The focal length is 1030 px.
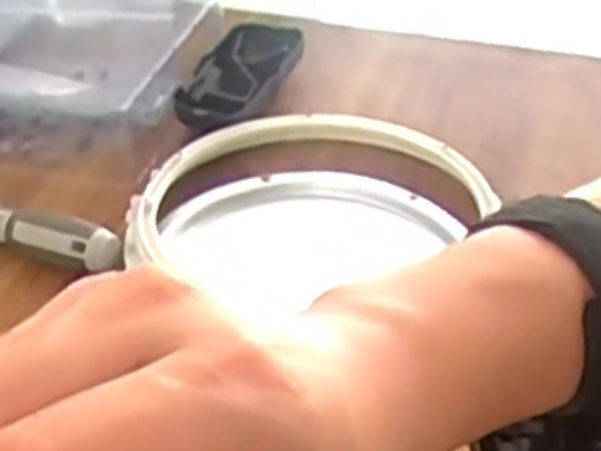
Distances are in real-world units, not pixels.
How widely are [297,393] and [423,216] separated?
410 millimetres

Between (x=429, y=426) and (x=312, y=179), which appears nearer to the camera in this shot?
(x=429, y=426)

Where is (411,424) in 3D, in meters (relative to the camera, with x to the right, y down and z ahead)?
(0.026, 0.048, 0.249)

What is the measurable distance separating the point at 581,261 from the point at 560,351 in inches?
1.07

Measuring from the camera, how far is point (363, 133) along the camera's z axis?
2.094ft

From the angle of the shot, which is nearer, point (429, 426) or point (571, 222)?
point (429, 426)

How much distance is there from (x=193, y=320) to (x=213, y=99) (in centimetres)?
48.4

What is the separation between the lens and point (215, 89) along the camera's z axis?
680mm

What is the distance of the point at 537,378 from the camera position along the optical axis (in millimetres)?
278

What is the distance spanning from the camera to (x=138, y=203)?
579 mm

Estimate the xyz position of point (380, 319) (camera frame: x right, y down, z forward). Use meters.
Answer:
(0.020, 0.024, 0.262)

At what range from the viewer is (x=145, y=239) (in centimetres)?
54.2

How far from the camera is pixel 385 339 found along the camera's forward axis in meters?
0.255

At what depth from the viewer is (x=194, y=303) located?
19.6 centimetres

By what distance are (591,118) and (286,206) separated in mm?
216

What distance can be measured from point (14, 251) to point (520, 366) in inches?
14.40

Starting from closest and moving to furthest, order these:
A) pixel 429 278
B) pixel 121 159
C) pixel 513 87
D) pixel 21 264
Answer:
pixel 429 278 < pixel 21 264 < pixel 121 159 < pixel 513 87

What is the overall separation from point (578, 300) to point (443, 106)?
0.411 meters

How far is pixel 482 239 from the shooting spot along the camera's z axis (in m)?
0.303

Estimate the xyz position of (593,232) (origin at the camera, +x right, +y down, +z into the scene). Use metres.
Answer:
(0.083, 0.002, 0.296)

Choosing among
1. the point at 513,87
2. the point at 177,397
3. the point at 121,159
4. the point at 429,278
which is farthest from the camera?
the point at 513,87

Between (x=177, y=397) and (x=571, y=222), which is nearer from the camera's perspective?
(x=177, y=397)

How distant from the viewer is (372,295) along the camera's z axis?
0.903 ft
